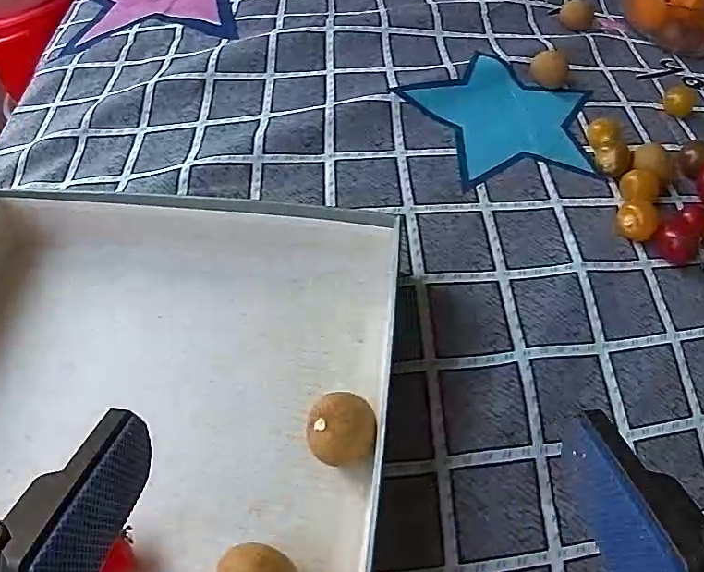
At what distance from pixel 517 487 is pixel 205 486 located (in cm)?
11.9

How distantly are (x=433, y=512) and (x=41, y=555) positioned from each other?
0.159 metres

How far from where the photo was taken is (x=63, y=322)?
245 millimetres

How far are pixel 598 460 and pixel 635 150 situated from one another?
27.6 centimetres

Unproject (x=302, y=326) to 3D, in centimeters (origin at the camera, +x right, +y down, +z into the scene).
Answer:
(-2.1, 1.8, 24.5)

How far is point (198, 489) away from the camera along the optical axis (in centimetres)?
20.2

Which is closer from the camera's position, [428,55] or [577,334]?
[577,334]

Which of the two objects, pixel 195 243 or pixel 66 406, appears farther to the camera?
pixel 195 243

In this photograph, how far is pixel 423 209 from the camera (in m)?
0.285

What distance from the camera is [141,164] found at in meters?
0.310

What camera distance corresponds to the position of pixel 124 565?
0.177m

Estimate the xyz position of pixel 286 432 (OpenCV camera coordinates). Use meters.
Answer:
(-0.025, 0.057, 0.217)

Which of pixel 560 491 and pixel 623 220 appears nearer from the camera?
pixel 560 491

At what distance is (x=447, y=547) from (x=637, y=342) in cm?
12.7

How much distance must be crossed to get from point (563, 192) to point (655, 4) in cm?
20.9

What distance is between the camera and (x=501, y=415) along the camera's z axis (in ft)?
0.721

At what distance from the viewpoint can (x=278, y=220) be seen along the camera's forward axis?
0.246 metres

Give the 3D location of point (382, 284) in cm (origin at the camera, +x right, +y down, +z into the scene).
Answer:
(1.4, -0.1, 25.5)

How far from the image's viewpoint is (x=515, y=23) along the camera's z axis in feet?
1.286

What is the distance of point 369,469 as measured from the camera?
0.208m

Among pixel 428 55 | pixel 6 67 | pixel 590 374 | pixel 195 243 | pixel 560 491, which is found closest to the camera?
pixel 560 491

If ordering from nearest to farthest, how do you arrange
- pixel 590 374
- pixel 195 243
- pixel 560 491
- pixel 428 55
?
pixel 560 491 < pixel 590 374 < pixel 195 243 < pixel 428 55

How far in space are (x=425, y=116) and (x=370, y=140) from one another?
3.9cm
